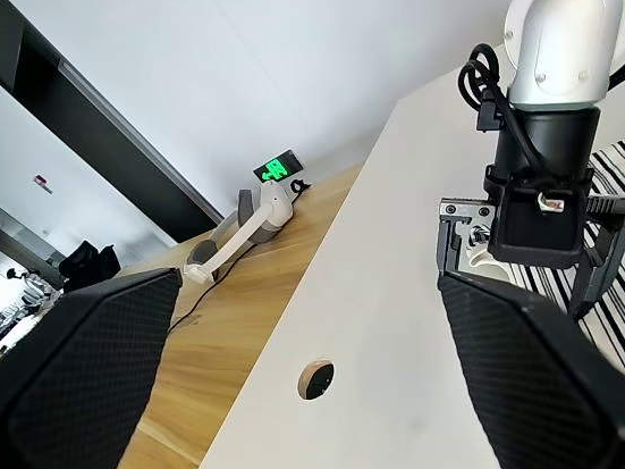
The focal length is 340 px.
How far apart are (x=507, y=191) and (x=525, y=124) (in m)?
0.041

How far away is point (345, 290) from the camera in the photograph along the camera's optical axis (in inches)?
17.79

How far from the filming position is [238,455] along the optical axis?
346 mm

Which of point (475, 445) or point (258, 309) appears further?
point (258, 309)

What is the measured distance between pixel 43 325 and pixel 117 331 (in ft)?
0.039

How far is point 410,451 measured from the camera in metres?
0.240

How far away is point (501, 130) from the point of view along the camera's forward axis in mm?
234

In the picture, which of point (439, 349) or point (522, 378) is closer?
point (522, 378)

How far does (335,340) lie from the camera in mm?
389

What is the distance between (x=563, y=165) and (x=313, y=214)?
561mm

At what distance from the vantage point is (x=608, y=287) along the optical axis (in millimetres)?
219

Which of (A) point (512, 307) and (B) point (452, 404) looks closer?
(A) point (512, 307)

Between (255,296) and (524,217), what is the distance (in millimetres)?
494

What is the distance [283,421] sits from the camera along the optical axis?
13.53 inches

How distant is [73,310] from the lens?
0.209ft

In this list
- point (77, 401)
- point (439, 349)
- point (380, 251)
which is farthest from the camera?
point (380, 251)

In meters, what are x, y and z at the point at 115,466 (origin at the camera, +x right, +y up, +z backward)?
(-0.038, -0.045, -0.064)

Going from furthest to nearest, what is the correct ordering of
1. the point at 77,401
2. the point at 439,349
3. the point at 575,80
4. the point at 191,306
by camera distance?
the point at 191,306 > the point at 439,349 > the point at 575,80 > the point at 77,401

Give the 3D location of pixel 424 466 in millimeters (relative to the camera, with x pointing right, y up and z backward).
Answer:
(78, -161, -226)

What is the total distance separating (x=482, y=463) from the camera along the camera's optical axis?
0.206m

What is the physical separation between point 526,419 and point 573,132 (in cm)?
21.0

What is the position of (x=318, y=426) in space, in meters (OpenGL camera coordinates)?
(0.005, -0.182, -0.312)

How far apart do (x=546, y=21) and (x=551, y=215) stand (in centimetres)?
10.8
